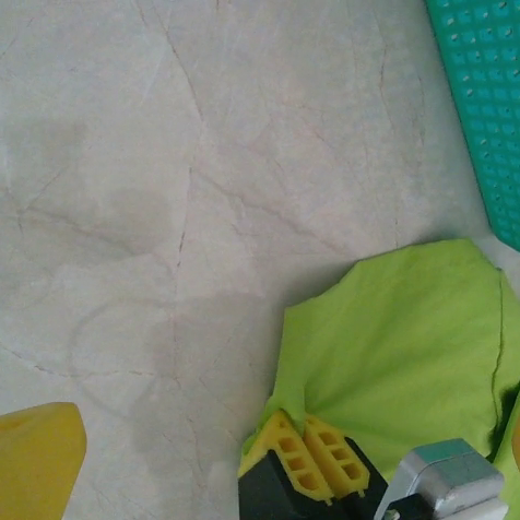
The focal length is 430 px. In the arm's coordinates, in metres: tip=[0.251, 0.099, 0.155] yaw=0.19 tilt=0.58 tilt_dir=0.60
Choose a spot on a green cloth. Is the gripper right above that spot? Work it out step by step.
Green cloth: pixel (406, 355)
Going straight down, the gripper lands at: (149, 281)
Offset right in the picture ≈ 0.159 m
Offset up in the picture ≈ -0.071 m
Picture right, in the arm's axes = (cos(yaw), sin(yaw)) = (cos(0.19), sin(0.19)) = (0.982, 0.189)
Picture up, in the arm's axes = (-sin(yaw), cos(yaw)) = (-0.189, 0.982)
Move = offset right × picture right + offset up × picture up = 0.159 × (0.982, 0.189) + (-0.071) × (-0.189, 0.982) = (0.170, -0.040) m
New position = tip + move = (0.251, 0.099) + (0.170, -0.040) = (0.421, 0.059) m
Distance to move = √(0.170² + (-0.040)²) = 0.175 m
Lined up (within 0.02 m)? 0.175 ≥ 0.02, so no
